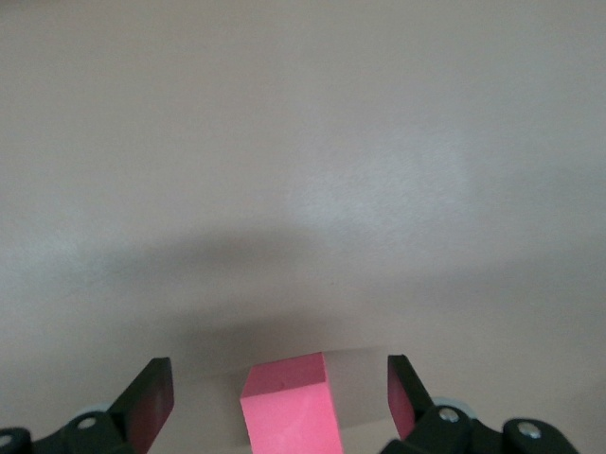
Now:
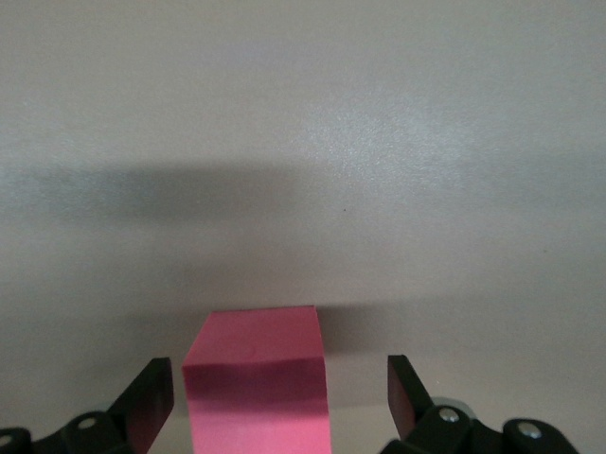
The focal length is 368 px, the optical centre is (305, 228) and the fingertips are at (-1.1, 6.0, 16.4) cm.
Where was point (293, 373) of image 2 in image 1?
[310, 396]
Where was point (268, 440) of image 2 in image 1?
[299, 444]
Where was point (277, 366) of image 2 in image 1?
[300, 392]
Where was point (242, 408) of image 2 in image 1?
[280, 423]
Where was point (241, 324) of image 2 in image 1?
[274, 370]
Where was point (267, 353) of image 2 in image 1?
[291, 385]
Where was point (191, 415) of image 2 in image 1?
[249, 432]
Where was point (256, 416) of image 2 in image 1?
[289, 428]
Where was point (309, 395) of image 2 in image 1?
[322, 410]
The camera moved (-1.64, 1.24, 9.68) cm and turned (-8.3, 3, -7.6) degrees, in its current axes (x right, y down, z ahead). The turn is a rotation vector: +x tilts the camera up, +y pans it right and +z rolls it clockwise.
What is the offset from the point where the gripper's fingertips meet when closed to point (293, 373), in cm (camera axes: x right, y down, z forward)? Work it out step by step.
Same point in image 1: (310, 396)
Lens distortion: small
Without the rotation = (310, 396) rotated by (8.3, -3, 7.6) degrees = (273, 334)
Disparity in y = 334 − 373 = -39 px
Pixels from centre = 334 − 228 = 106 px
Depth = (focal length × move down − pixels from centre × move ahead) / disparity = (368 × 1.24 − 106 × 9.68) / (-39) = (456.32 − 1026.08) / (-39) = -569.76 / (-39) = 14.6 cm
Right of the camera = (x − centre x) × depth / focal length = (293 − 305) × 14.6 / 368 = -0.5 cm
Down from the camera = (y − centre y) × depth / focal length = (373 − 228) × 14.6 / 368 = 5.8 cm
Offset = (right, down, depth) − fingertips = (-0.5, 5.8, 14.6) − (-1.1, 6.0, 16.4) = (0.6, -0.2, -1.8) cm
Is that point where the fingertips would close? yes
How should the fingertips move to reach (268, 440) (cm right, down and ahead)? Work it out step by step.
Same point in image 1: (299, 444)
Lens distortion: small
Without the rotation = (299, 444) rotated by (8.3, -3, 7.6) degrees = (257, 375)
Disparity in y = 375 − 440 = -65 px
Pixels from centre = 375 − 228 = 147 px
Depth = (focal length × move down − pixels from centre × move ahead) / disparity = (368 × 1.24 − 147 × 9.68) / (-65) = (456.32 − 1422.96) / (-65) = -966.64 / (-65) = 14.9 cm
Right of the camera = (x − centre x) × depth / focal length = (268 − 305) × 14.9 / 368 = -1.5 cm
Down from the camera = (y − centre y) × depth / focal length = (440 − 228) × 14.9 / 368 = 8.6 cm
Offset = (right, down, depth) − fingertips = (-1.5, 8.6, 14.9) − (-1.1, 6.0, 16.4) = (-0.4, 2.6, -1.5) cm
Is that point where the fingertips would close? no
